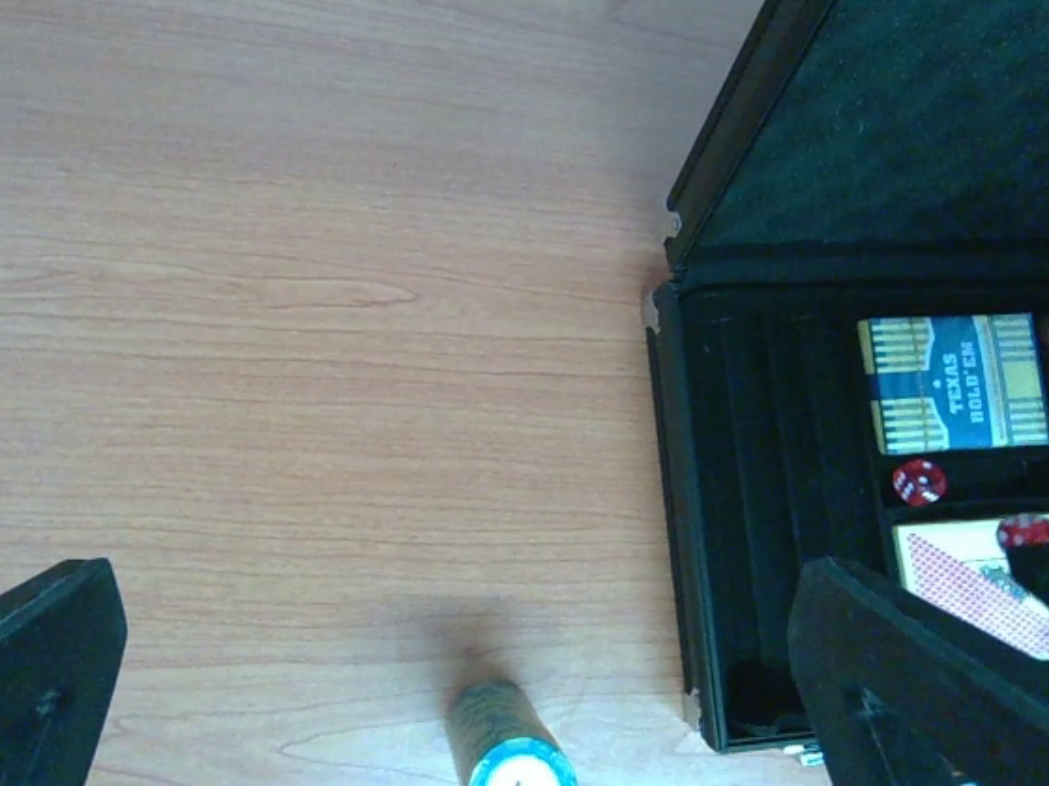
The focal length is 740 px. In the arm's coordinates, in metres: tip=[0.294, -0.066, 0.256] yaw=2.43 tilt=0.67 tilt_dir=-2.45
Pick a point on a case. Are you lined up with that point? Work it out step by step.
Case: at (868, 176)
Going straight down, the gripper lands at: (384, 536)
Gap right in the image ≈ 0.194 m
Gap up in the image ≈ 0.149 m
Image right, in the arm's axes = (cos(yaw), sin(yaw)) = (cos(2.43), sin(2.43)) = (-0.757, 0.653)
Image up, in the arm's axes = (-sin(yaw), cos(yaw)) = (-0.653, -0.757)
Move = gap right × image right + gap up × image up = 0.194 × (-0.757, 0.653) + 0.149 × (-0.653, -0.757) = (-0.244, 0.014) m
Target = tip + move = (0.294, -0.066) + (-0.244, 0.014) = (0.050, -0.052) m
Length of the move = √((-0.244)² + 0.014²) = 0.244 m
Lined up (within 0.02 m)? 0.244 ≥ 0.02, so no
